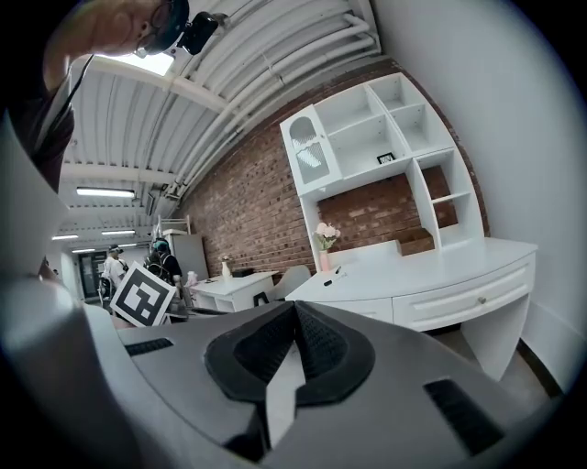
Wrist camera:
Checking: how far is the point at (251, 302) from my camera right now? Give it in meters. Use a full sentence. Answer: From the viewpoint of this photo, the point at (251, 302) is 1.03 m away.
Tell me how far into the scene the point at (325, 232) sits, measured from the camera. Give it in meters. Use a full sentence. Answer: The point at (325, 232) has a depth from the camera of 0.80 m.
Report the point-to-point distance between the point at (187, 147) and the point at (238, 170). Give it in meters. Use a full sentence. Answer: The actual distance between the point at (187, 147) and the point at (238, 170) is close to 1.29 m.
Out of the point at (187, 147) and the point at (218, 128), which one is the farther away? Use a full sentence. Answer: Comparing the point at (187, 147) with the point at (218, 128), the object at greater depth is the point at (187, 147).
